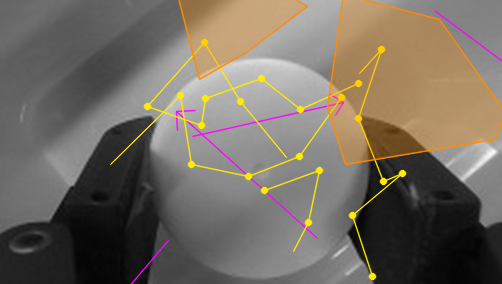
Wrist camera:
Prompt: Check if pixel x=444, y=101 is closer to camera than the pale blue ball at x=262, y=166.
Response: no

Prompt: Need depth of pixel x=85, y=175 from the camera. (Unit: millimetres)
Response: It's 79 millimetres away.

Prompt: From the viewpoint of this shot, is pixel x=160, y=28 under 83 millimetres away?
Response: no

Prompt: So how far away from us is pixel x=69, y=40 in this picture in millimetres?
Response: I'd say 191 millimetres.

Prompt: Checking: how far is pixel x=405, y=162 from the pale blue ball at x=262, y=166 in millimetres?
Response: Roughly 24 millimetres.

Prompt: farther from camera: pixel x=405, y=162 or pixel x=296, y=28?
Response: Pixel x=296, y=28 is farther.

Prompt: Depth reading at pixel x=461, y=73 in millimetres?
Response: Maybe 225 millimetres.

